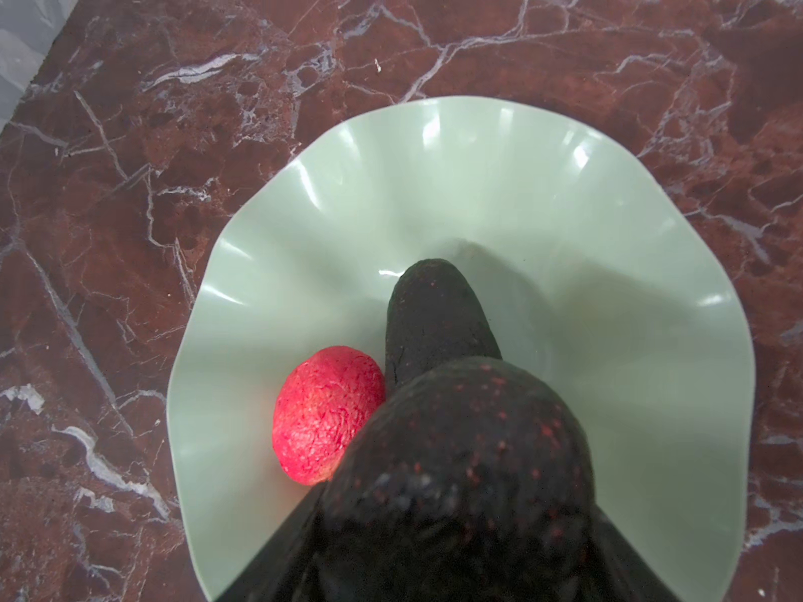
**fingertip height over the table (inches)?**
The drop is 3.5 inches.

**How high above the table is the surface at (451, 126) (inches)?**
Its height is 2.4 inches.

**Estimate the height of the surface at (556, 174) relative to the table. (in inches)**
Its height is 2.1 inches.

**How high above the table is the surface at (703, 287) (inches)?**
It's 2.3 inches up.

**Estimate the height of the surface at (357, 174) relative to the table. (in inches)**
Its height is 2.0 inches.

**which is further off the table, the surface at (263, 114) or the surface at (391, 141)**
It's the surface at (391, 141).

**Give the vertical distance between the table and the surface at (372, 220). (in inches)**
Its height is 1.3 inches.

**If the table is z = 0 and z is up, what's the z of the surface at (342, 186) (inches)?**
It's 2.0 inches up.

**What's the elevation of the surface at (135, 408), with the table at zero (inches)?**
It's 0.0 inches up.

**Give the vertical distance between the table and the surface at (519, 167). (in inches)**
It's 2.0 inches up.

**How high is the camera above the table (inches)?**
The camera is at 7.5 inches.

